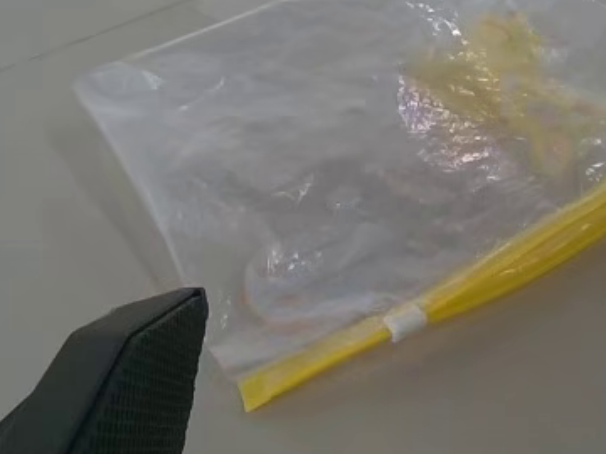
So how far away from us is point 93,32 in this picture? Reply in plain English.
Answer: The estimated depth of point 93,32 from the camera is 304 mm.
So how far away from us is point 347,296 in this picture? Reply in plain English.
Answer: The estimated depth of point 347,296 from the camera is 201 mm.
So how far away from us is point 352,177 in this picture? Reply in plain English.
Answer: The estimated depth of point 352,177 from the camera is 235 mm.
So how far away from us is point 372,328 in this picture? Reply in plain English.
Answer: The estimated depth of point 372,328 from the camera is 193 mm.
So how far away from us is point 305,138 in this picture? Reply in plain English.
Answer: The estimated depth of point 305,138 from the camera is 249 mm.
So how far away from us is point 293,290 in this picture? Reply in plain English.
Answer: The estimated depth of point 293,290 from the camera is 202 mm.
